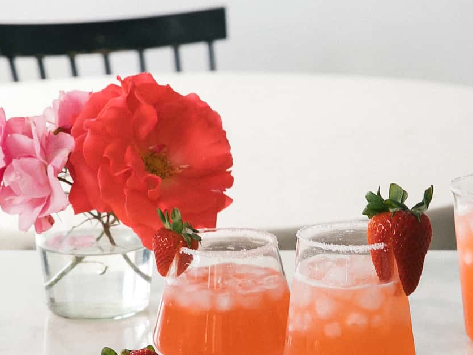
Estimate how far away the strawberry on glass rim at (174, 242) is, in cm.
82.4
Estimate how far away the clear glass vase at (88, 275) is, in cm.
99.1
